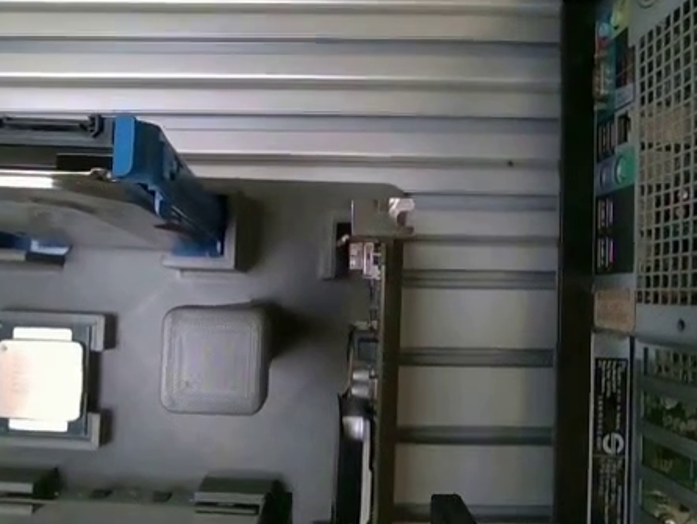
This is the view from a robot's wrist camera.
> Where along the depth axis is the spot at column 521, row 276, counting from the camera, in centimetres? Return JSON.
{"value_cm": 32.0}
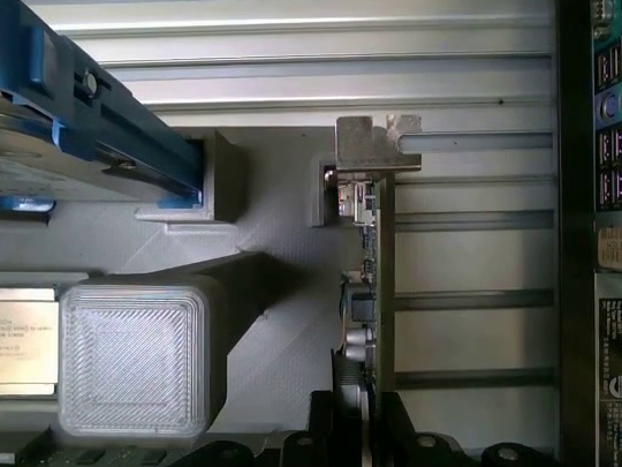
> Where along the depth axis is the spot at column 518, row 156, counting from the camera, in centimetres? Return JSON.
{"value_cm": 22.5}
